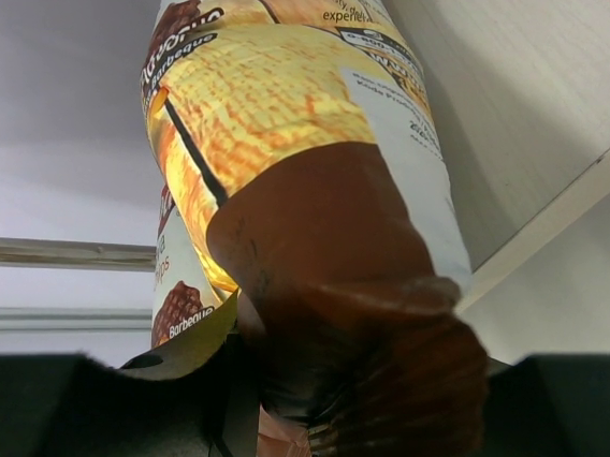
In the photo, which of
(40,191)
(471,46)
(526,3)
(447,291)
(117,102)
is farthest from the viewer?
(40,191)

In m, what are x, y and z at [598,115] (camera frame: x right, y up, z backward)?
(0.073, 0.028, -0.101)

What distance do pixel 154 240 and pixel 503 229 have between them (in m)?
0.524

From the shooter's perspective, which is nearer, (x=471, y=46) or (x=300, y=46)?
(x=300, y=46)

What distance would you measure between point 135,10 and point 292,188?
0.326 meters

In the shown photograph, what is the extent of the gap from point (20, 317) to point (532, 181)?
30.13 inches

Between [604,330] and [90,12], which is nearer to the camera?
[604,330]

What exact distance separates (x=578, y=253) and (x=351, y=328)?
145mm

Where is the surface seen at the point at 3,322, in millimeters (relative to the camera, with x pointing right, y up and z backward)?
(-465, -145, -657)

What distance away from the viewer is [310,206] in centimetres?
7.9

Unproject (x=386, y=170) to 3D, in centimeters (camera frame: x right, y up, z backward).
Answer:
(1.7, 1.2, -8.5)

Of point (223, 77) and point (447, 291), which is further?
point (223, 77)

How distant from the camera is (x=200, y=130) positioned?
0.345ft

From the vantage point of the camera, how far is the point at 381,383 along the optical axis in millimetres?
63

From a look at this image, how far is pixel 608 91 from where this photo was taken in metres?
0.099

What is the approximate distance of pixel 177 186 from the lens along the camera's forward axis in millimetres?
110

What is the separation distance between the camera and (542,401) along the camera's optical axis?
3.1 centimetres

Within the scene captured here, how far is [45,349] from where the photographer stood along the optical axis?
67.1cm

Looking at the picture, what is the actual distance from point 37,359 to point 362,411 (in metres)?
0.049

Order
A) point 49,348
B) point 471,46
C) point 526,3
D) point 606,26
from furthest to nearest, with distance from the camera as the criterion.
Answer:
point 49,348, point 471,46, point 526,3, point 606,26

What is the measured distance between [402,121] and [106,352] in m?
0.731

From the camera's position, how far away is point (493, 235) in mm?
130

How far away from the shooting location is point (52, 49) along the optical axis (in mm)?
348
